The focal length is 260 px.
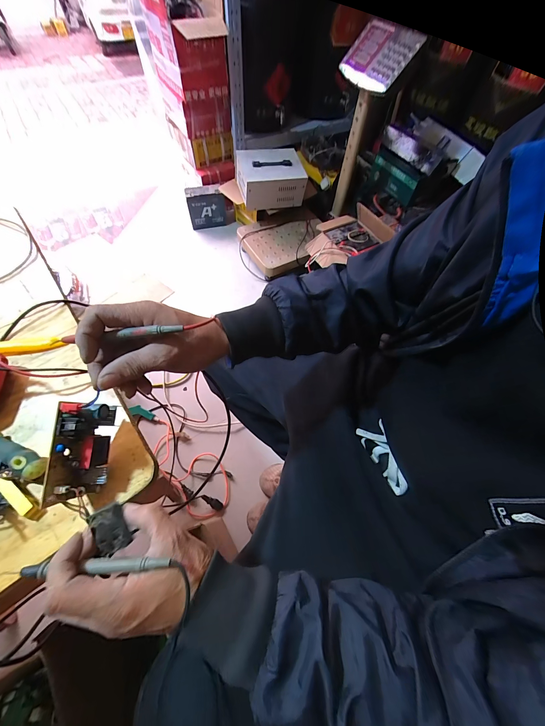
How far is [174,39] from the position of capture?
81.2cm

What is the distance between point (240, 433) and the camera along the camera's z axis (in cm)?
87.9

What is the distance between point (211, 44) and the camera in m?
0.820

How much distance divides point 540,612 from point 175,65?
4.890 feet

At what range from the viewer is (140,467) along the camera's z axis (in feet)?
1.023

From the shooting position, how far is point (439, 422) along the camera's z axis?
303mm

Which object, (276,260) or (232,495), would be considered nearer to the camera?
(232,495)

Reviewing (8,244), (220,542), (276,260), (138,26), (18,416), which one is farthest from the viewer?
(138,26)

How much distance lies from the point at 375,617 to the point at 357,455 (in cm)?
19.4

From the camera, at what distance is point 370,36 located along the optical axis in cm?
79.1

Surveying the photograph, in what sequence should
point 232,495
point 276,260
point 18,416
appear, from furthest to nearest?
point 276,260
point 232,495
point 18,416

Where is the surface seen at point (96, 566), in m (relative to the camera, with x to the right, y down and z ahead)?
(-0.148, 0.172, 0.222)

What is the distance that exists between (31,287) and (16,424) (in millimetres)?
237

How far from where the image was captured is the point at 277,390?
0.531 m

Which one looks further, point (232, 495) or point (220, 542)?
point (232, 495)

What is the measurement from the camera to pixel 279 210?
3.865ft

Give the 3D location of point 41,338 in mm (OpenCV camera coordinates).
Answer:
(-336, -35, 385)

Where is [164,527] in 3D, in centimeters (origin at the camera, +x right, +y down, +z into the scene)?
(-9.8, 15.0, 24.0)

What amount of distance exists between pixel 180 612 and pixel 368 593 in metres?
0.178

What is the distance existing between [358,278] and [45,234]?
1539 millimetres

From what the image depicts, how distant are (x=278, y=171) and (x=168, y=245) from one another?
60.5 cm

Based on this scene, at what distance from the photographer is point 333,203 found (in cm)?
121.5

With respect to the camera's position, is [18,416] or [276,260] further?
[276,260]
